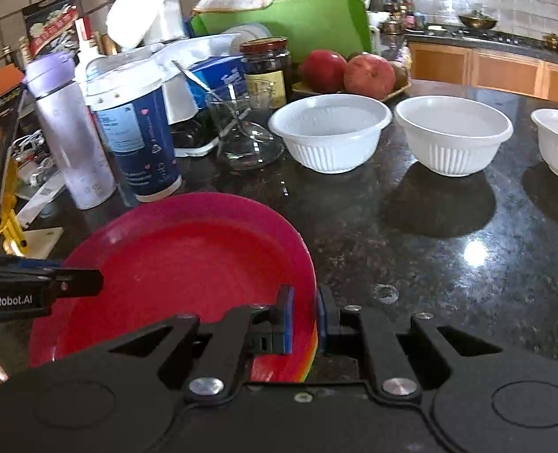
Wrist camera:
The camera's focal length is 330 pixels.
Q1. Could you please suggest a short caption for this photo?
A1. A robot gripper reaches over a kitchen counter with a large red plastic dish and white bowls.

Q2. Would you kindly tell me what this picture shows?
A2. A black gripper is in front of a large round red dish, with white ribbed bowls, a glass vessel, a jar, a dark blue and white container, and some reddish fruit behind it.

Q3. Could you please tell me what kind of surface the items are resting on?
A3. They are resting on a dark, shiny, speckled stone-look countertop in a kitchen.

Q4. The point at (463, 200) closer than the dark stone counter at (496, 275)?
A4. no

